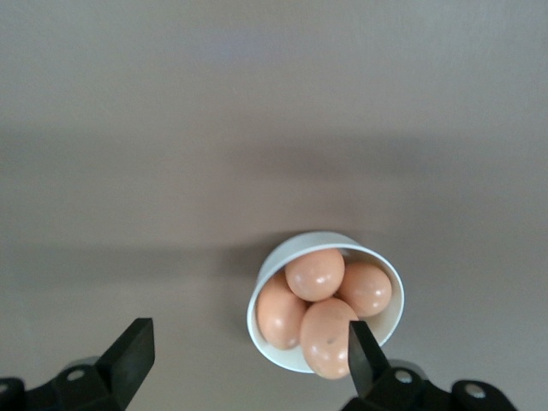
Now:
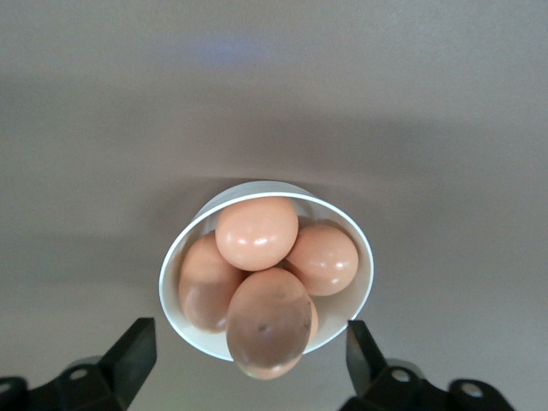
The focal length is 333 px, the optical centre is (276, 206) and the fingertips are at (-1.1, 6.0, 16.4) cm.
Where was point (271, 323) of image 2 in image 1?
[336, 338]
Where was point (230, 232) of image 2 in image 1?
[298, 275]
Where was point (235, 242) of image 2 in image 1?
[302, 282]
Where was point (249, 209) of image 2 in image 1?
[310, 258]
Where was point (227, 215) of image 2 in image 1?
[294, 263]
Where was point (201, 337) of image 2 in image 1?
[276, 354]
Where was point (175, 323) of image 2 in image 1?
[258, 343]
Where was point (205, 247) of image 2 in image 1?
[276, 285]
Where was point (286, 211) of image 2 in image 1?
[336, 256]
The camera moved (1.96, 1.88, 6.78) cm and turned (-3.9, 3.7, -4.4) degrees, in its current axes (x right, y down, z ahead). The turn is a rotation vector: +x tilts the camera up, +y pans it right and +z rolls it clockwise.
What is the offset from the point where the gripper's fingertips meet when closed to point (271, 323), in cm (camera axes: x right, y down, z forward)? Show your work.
Same point in image 1: (336, 338)
Lens distortion: small
Without the rotation = (336, 338) rotated by (3.9, -3.7, 4.4) degrees = (304, 315)
Parallax in x = 304 - 271 = 33 px
Pixels from centre = 304 - 276 = 28 px
Depth = (focal length × move right - pixels from centre × move ahead) / parallax = (333 × 1.96 - 28 × 6.78) / 33 = (652.68 - 189.84) / 33 = 462.84 / 33 = 14.0 cm
Right of the camera = (x - centre x) × depth / focal length = (271 - 276) × 14.0 / 333 = -0.2 cm
Down from the camera = (y - centre y) × depth / focal length = (323 - 206) × 14.0 / 333 = 4.9 cm
From the fingertips = (right, down, depth) - fingertips = (-0.2, 4.9, 14.0) - (-1.1, 6.0, 16.4) = (0.9, -1.1, -2.4) cm
Is that point where the fingertips would close? maybe
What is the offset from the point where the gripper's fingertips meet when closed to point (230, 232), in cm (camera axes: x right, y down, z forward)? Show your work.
Same point in image 1: (298, 275)
Lens distortion: small
Without the rotation = (298, 275) rotated by (3.9, -3.7, 4.4) degrees = (272, 252)
Parallax in x = 272 - 230 = 42 px
Pixels from centre = 272 - 276 = -4 px
Depth = (focal length × move right - pixels from centre × move ahead) / parallax = (333 × 1.96 - (-4) × 6.78) / 42 = (652.68 - (-27.12)) / 42 = 679.8 / 42 = 16.2 cm
Right of the camera = (x - centre x) × depth / focal length = (230 - 276) × 16.2 / 333 = -2.2 cm
Down from the camera = (y - centre y) × depth / focal length = (232 - 206) × 16.2 / 333 = 1.3 cm
From the fingertips = (right, down, depth) - fingertips = (-2.2, 1.3, 16.2) - (-1.1, 6.0, 16.4) = (-1.1, -4.7, -0.2) cm
Is that point where the fingertips would close? no
